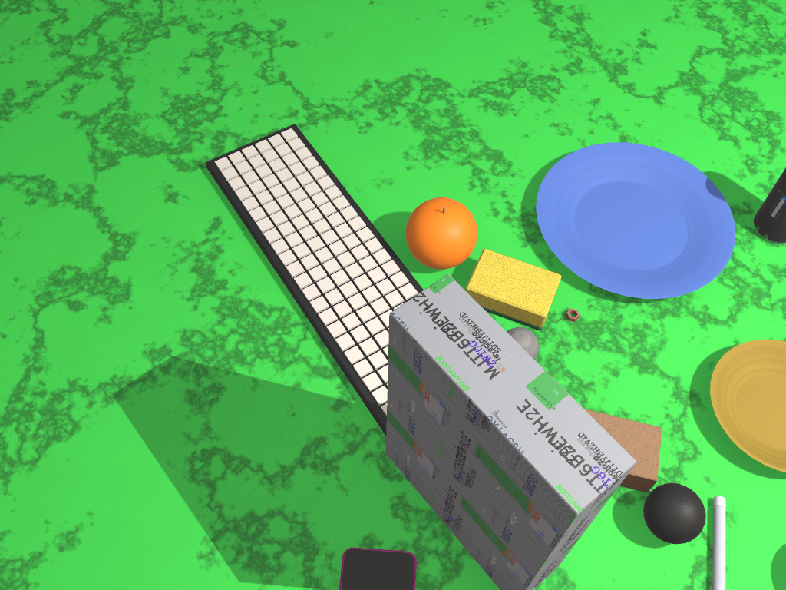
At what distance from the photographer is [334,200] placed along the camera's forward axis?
987mm

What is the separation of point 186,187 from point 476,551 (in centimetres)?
57.2

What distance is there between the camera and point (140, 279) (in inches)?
37.03

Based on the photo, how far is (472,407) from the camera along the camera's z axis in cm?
56.1

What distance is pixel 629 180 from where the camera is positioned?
102.9 cm

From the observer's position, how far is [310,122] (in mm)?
1080

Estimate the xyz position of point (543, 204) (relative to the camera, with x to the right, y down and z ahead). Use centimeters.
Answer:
(18.5, -11.1, 98.6)

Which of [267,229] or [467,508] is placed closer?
[467,508]

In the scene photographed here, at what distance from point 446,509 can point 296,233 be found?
380mm

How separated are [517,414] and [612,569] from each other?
0.312 metres

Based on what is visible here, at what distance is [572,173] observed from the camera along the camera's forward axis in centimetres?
102.1

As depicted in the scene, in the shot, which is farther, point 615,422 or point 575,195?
point 575,195

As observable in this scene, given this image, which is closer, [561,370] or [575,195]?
[561,370]

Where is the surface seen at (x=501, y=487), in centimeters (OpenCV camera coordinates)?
(8.1, 14.4, 60.1)

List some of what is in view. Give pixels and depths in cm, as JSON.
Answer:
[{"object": "box", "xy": [493, 438], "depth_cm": 56.1}, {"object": "plate", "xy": [635, 220], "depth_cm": 99.4}]

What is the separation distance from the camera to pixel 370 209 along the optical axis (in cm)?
100.2

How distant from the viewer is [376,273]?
0.930 metres

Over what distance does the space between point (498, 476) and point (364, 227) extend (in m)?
0.448
